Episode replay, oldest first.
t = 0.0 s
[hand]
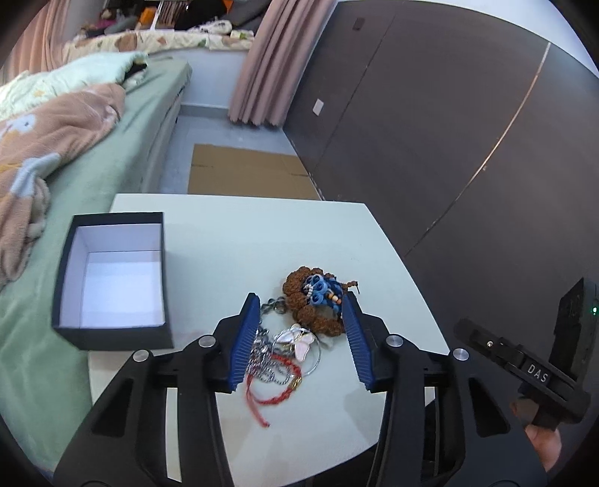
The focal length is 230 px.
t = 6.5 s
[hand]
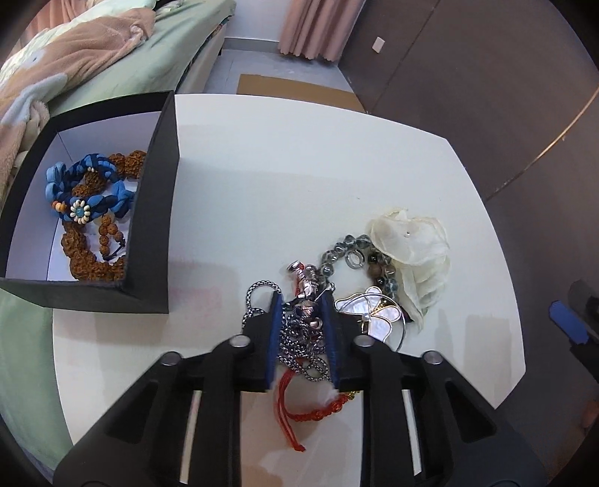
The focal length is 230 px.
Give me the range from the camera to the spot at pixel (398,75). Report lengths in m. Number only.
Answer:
0.781
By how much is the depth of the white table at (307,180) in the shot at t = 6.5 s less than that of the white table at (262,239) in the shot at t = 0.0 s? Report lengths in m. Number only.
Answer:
0.129
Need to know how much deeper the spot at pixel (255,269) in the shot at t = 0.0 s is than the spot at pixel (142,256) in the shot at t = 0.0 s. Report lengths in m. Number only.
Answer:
0.055
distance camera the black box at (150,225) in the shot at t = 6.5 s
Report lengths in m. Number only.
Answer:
0.087
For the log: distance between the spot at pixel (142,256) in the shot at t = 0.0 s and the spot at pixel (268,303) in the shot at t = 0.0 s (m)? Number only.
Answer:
0.151
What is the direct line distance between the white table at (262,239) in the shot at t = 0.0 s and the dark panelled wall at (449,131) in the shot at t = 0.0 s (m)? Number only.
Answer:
0.689
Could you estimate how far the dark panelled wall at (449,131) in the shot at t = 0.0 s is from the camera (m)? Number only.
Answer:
0.564
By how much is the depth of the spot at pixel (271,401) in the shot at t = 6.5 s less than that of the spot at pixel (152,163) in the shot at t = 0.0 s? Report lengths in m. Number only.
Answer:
0.482
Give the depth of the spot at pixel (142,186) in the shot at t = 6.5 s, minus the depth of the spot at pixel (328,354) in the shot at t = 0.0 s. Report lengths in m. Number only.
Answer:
-0.152
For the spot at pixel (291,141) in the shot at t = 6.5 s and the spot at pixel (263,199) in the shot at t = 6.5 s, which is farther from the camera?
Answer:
spot at pixel (291,141) in the shot at t = 6.5 s
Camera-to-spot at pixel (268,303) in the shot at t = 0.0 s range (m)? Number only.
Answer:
0.239
